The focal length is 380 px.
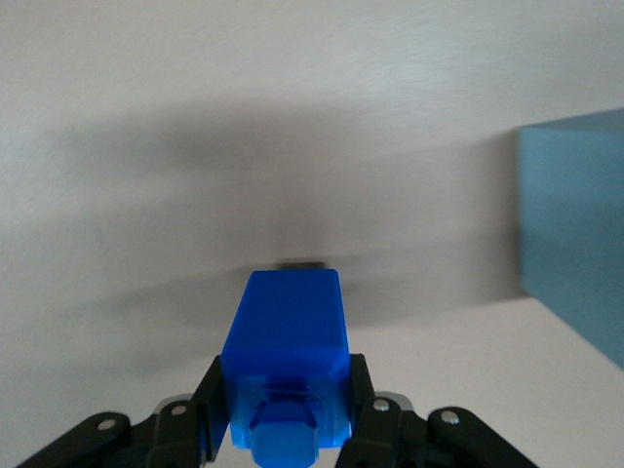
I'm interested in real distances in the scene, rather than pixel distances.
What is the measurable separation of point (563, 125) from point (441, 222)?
0.232ft

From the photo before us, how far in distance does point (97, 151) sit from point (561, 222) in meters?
0.223

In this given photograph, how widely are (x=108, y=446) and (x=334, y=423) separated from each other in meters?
0.071

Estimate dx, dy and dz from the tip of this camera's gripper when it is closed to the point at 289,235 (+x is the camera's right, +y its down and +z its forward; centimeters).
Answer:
(-0.5, -5.3, 5.0)

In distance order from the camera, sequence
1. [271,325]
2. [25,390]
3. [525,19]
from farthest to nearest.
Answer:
[25,390] → [525,19] → [271,325]

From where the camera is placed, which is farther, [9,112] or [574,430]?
[574,430]

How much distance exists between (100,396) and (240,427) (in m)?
0.150

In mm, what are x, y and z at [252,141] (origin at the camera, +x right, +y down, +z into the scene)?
(-33, -47, 190)

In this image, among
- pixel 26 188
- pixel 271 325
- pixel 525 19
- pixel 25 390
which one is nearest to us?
pixel 271 325

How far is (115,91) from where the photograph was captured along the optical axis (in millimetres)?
183

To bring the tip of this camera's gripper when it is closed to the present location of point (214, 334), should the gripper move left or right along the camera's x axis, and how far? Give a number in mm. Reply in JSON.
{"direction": "left", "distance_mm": 51}

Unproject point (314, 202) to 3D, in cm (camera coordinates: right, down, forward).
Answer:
(-0.1, -1.7, 19.9)

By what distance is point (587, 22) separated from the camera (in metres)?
0.176

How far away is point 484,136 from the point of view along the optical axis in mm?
190

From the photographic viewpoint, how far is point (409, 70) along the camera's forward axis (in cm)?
18.1

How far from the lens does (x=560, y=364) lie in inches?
9.01

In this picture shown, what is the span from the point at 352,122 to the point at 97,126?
12.8 centimetres

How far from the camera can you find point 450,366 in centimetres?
22.9

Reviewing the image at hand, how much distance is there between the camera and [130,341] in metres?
0.223

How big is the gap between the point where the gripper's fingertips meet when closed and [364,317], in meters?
0.074

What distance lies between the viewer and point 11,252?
8.13 inches

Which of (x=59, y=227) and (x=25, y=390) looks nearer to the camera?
(x=59, y=227)

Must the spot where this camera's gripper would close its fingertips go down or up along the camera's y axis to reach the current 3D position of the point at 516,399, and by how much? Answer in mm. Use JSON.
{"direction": "down", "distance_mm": 51}

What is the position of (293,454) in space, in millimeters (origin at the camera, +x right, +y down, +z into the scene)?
(-8, 74, 125)

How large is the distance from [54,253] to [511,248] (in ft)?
0.831

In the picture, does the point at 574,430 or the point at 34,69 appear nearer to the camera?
the point at 34,69

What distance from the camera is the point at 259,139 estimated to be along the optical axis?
0.624ft
